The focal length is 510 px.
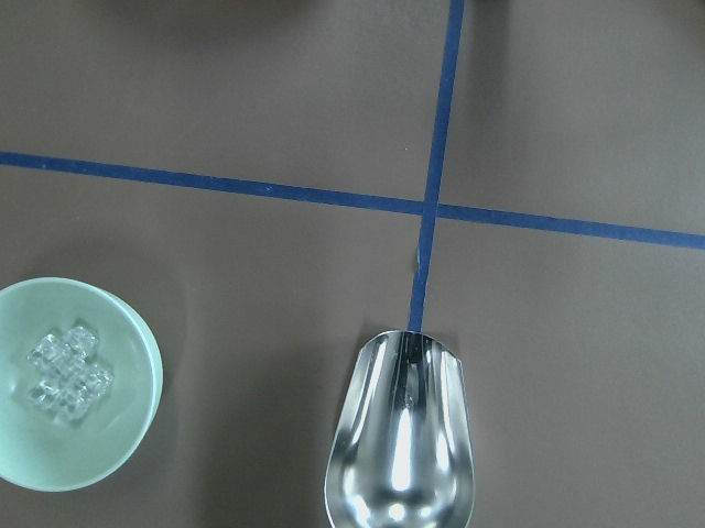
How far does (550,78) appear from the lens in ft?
1.19

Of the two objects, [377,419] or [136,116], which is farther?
[136,116]

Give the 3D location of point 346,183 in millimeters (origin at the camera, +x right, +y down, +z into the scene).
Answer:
(-5, -57, 368)

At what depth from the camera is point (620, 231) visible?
1.180ft

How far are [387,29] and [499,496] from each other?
0.35 metres

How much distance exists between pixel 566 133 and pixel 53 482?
1.379 ft

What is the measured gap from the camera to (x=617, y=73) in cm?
36.0

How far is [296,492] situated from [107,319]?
0.605 feet

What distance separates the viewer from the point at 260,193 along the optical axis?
0.37m

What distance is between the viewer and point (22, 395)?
367 millimetres

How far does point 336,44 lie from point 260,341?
22.2 cm

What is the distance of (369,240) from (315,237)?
0.04m

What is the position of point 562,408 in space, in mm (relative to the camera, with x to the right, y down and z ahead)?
(148, 104, 361)

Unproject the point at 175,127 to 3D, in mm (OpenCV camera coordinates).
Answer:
(-130, -99, 373)

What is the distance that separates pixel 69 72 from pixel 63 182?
8.2cm

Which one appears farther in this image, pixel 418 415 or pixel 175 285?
pixel 175 285

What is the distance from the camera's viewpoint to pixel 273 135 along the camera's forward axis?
1.214 ft

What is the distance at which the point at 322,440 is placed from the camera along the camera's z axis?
1.206 feet

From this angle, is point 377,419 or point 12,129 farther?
point 12,129

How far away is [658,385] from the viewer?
1.176 feet

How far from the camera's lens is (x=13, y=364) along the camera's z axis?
367mm
